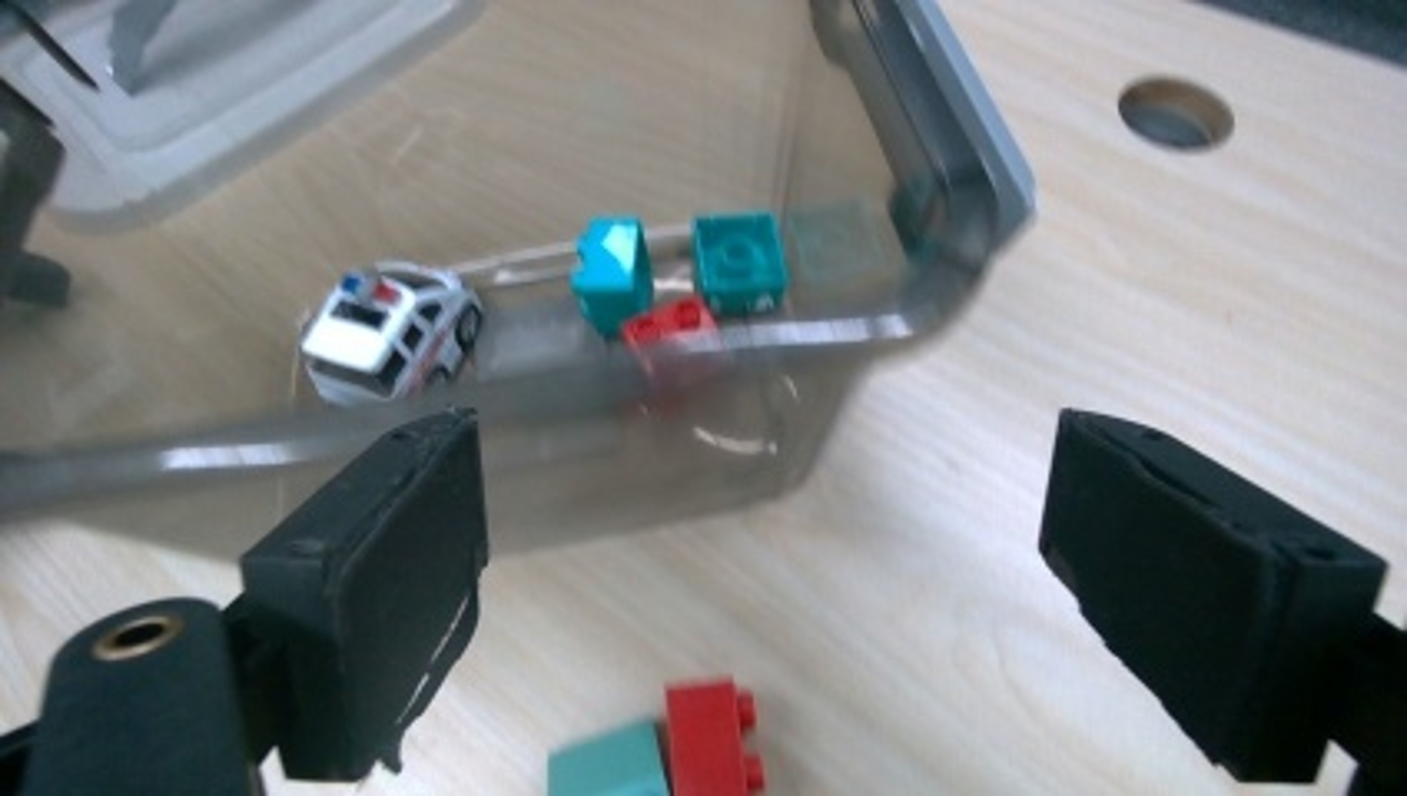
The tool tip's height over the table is 13.8 cm.
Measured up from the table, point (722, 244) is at 2.4 cm.
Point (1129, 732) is 0.0 cm above the table.
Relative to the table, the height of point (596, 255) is 3.7 cm.
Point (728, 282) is 2.2 cm above the table.
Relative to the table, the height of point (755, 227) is 2.4 cm.
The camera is 24.0 cm above the table.
